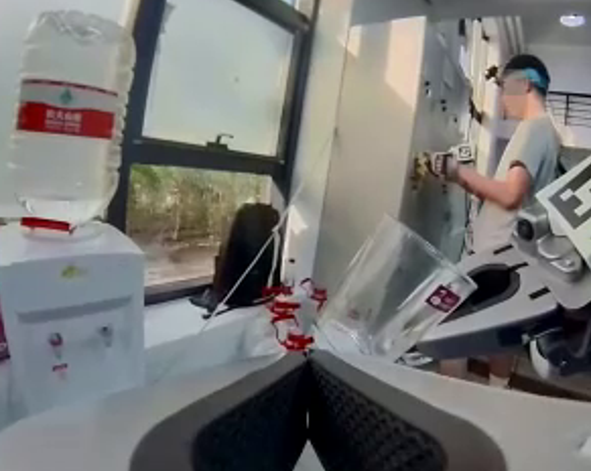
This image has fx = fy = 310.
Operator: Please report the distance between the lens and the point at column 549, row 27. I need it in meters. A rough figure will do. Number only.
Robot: 4.6
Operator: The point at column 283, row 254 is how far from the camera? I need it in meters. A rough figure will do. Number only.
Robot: 1.7
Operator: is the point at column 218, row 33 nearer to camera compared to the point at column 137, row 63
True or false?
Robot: false
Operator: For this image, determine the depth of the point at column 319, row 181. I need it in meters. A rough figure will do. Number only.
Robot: 1.6
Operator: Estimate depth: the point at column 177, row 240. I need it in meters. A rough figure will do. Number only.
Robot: 1.5
